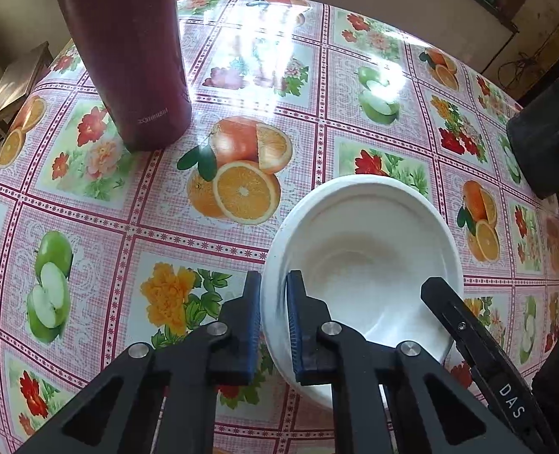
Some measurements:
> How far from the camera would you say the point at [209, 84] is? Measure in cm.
~19.9 centimetres.
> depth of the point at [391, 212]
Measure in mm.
~146 millimetres.
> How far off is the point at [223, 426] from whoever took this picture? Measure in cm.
~12.9 centimetres.
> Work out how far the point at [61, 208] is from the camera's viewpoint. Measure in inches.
~5.8 inches.
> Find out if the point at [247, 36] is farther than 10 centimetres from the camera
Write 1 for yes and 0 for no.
1
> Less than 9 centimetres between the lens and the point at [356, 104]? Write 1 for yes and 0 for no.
0
